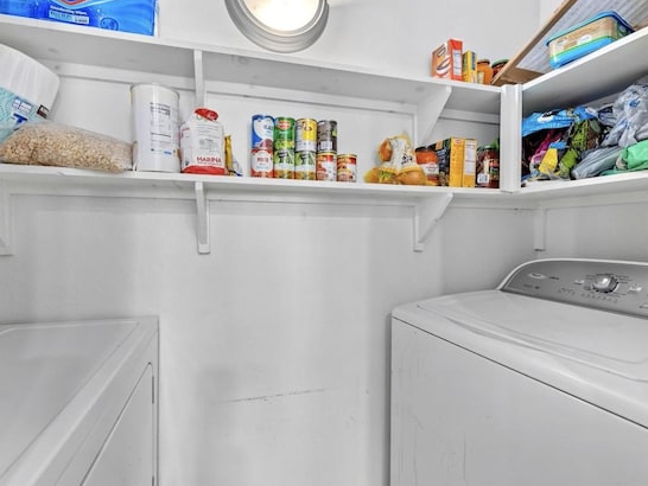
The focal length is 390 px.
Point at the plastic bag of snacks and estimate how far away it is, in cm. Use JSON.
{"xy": [65, 147], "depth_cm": 110.0}
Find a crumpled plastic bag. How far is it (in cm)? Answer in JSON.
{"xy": [639, 112], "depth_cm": 117.6}
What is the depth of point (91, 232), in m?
1.375
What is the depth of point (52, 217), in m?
1.344
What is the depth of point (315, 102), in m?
1.559
